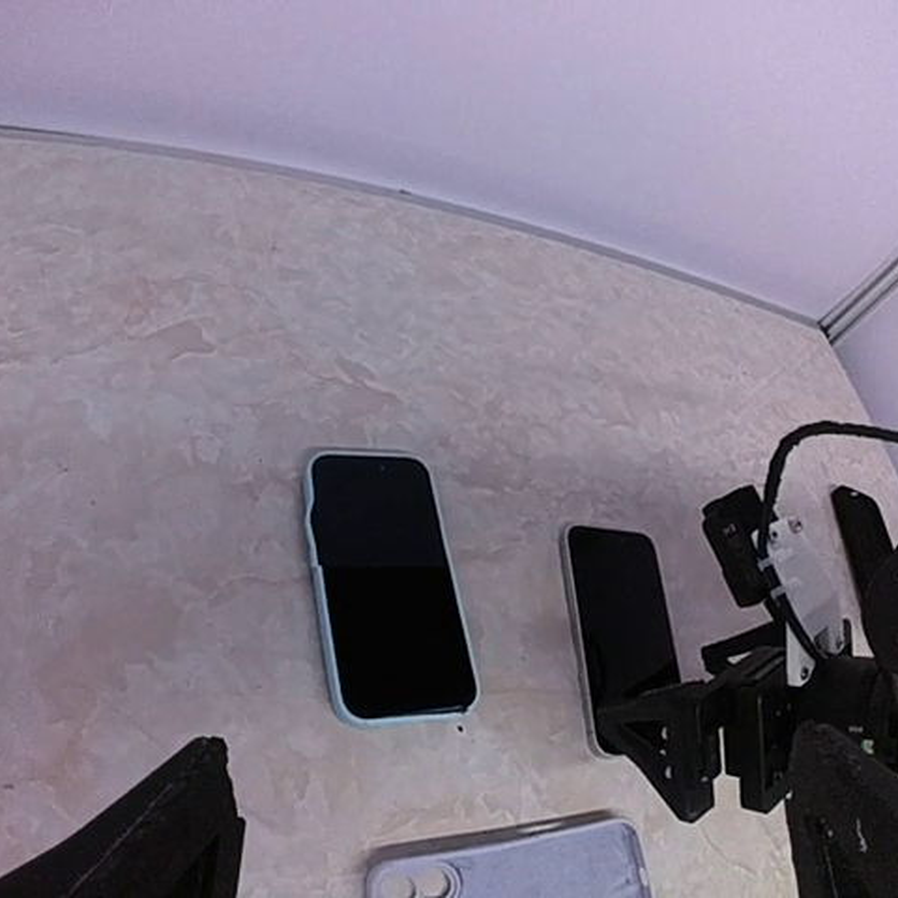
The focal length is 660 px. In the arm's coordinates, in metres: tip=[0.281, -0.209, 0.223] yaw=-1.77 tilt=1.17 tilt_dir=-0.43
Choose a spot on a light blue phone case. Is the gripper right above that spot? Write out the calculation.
Light blue phone case: pixel (345, 715)
Spot straight below the gripper: (282, 835)
Gap right in the picture ≈ 0.024 m
Gap up in the picture ≈ 0.060 m
Picture right, in the arm's axes = (cos(yaw), sin(yaw)) = (cos(-1.77), sin(-1.77)) = (-0.198, -0.980)
Picture up, in the arm's axes = (-sin(yaw), cos(yaw)) = (0.980, -0.198)
Move = gap right × picture right + gap up × picture up = 0.024 × (-0.198, -0.980) + 0.060 × (0.980, -0.198) = (0.054, -0.035) m
New position = tip + move = (0.281, -0.209) + (0.054, -0.035) = (0.335, -0.244) m
Distance to move = √(0.054² + (-0.035)²) = 0.064 m
Lined up (within 0.02 m)? 0.064 ≥ 0.02, so no
